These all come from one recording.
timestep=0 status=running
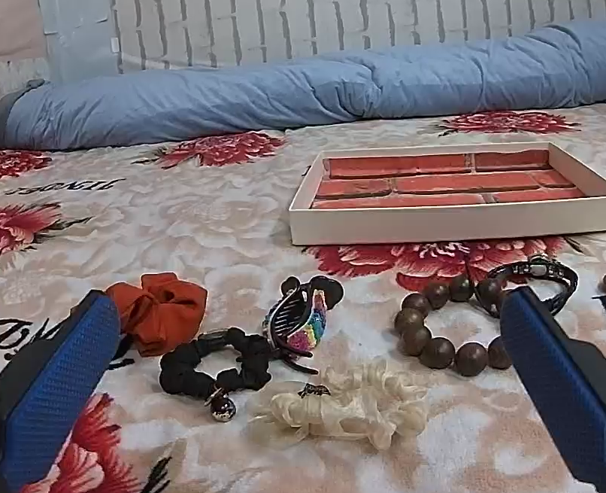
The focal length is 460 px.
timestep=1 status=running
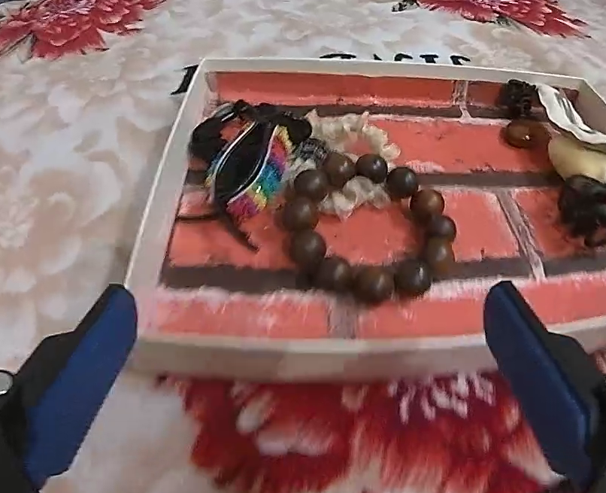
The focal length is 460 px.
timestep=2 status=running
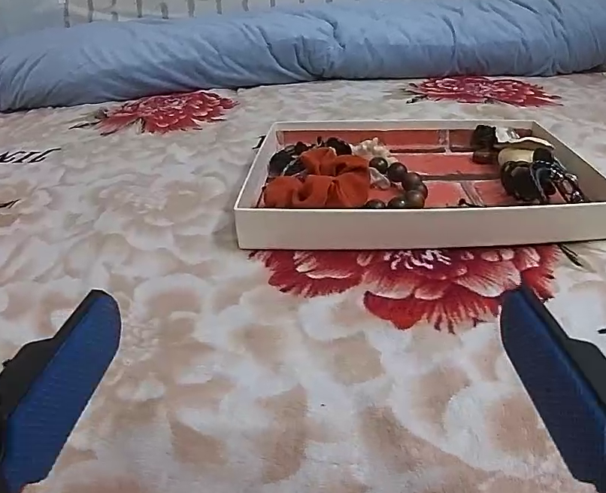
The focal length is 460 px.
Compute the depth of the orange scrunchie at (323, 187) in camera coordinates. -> Roughly 37.0 centimetres.
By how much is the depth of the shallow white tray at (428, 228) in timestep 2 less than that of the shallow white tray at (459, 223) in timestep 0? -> 6.3 centimetres.
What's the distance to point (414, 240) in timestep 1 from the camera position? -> Roughly 25.4 centimetres.
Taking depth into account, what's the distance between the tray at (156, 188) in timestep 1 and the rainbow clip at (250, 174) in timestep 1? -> Roughly 5.1 centimetres.
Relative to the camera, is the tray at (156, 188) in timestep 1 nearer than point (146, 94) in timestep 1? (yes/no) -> Yes.
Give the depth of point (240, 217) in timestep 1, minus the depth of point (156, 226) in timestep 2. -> -15.0 centimetres.
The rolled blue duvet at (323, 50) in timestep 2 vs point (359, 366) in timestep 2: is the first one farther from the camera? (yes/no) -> Yes.
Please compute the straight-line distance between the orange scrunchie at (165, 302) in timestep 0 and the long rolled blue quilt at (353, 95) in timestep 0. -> Roughly 78.3 centimetres.
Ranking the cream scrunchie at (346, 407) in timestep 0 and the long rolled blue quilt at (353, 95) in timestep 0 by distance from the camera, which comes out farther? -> The long rolled blue quilt.
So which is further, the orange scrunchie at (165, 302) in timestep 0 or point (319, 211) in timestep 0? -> Point (319, 211) in timestep 0.
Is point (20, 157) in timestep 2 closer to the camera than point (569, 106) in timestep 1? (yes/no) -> No.
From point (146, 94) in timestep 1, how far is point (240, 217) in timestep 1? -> Roughly 18.0 centimetres.
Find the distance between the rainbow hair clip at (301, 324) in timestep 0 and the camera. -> Roughly 29.4 centimetres.
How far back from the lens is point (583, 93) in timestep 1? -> Roughly 34.0 centimetres.
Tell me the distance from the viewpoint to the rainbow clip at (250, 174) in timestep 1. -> Roughly 24.6 centimetres.
